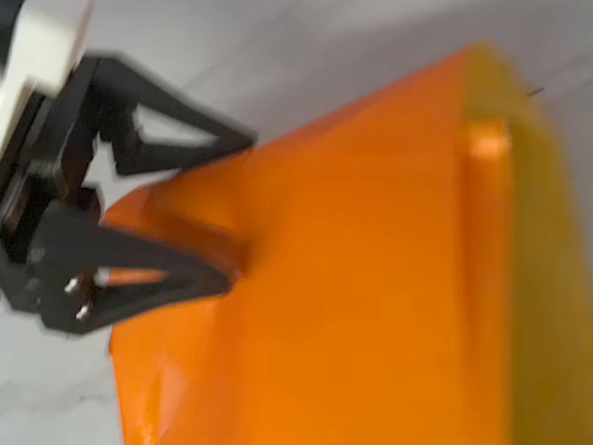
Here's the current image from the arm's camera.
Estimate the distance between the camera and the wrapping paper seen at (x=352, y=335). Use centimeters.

I'd say 22.4 centimeters.

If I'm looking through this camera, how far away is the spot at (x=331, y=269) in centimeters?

Looks like 23.3 centimeters.

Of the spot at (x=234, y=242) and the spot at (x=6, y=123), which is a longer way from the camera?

The spot at (x=234, y=242) sits farther back.

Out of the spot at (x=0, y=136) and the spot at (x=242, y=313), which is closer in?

The nearer one is the spot at (x=0, y=136).

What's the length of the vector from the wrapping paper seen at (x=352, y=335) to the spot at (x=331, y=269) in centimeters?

About 2.3 centimeters apart.

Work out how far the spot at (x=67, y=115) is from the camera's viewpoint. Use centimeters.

24.5 centimeters, roughly.

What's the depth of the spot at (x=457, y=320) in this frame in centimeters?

I'd estimate 20.4 centimeters.

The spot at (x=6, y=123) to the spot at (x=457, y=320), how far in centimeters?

They're about 15.8 centimeters apart.

